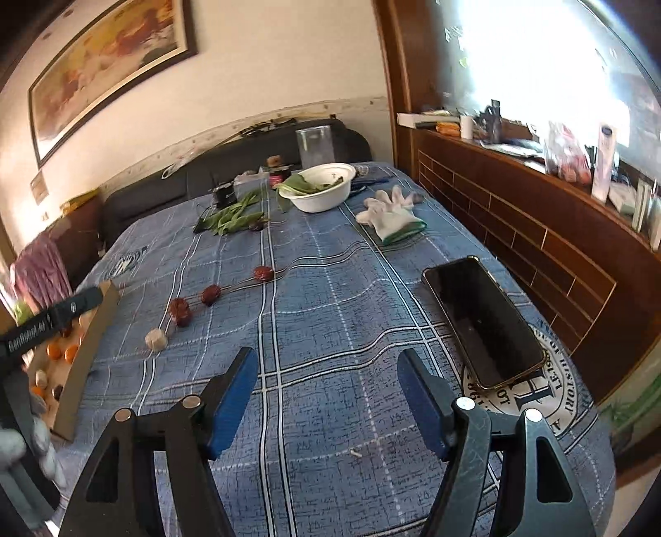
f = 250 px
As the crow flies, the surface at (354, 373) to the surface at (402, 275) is 14.2 centimeters.
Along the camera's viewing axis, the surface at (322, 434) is 16.6 centimeters out.
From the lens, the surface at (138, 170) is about 131.4 centimeters away.
